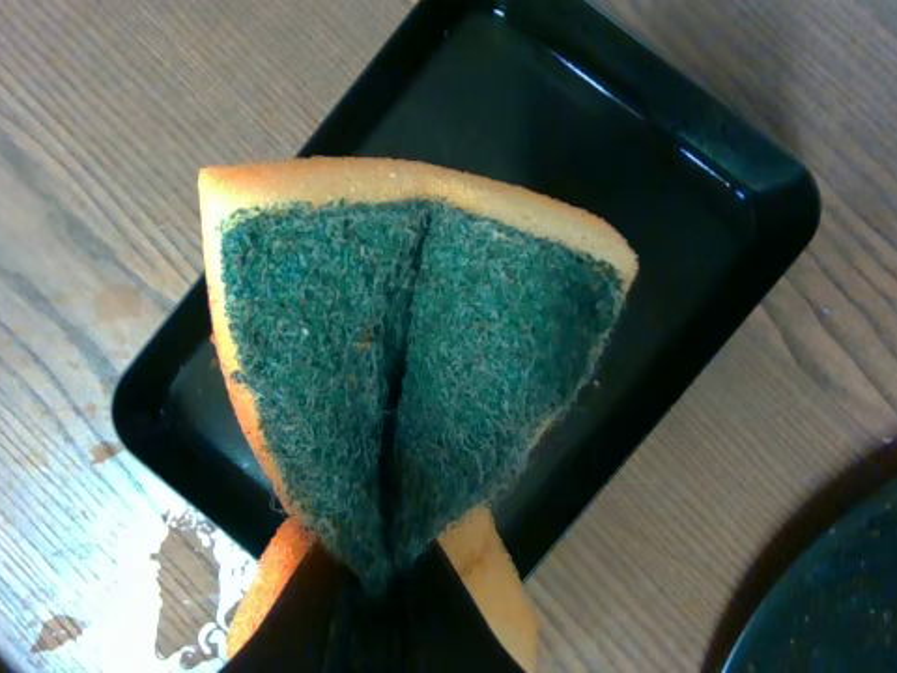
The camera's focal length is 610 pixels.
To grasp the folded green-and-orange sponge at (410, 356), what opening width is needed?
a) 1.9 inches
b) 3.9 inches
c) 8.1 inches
a
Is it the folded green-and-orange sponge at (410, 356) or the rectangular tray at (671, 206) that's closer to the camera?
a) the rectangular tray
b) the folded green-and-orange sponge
b
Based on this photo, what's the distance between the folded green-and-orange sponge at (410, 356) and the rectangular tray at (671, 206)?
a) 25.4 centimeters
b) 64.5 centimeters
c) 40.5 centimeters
a
